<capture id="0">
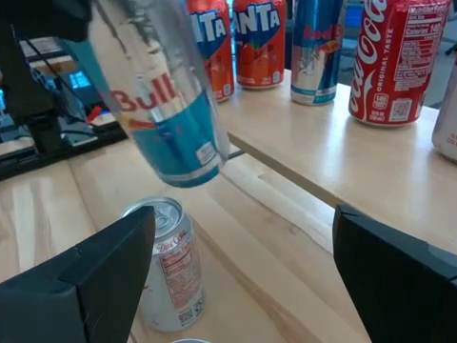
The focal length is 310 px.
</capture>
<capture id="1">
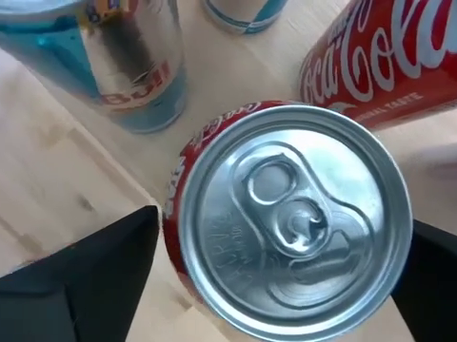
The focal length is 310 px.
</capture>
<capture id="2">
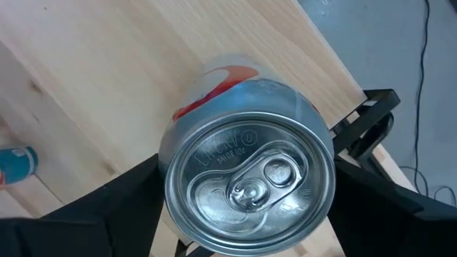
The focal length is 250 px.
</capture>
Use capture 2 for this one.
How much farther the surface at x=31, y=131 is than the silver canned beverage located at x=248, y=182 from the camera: 246 mm.
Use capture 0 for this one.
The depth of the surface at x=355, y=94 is 306 mm.
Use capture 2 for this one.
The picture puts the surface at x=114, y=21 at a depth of 186 mm.
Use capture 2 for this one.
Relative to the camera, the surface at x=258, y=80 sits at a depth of 92 mm.
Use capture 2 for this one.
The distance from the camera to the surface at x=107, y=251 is 61 mm.
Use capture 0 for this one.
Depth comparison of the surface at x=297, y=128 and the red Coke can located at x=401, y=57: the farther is the surface at x=297, y=128.
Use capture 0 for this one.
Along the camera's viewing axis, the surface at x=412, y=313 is 75 mm out.
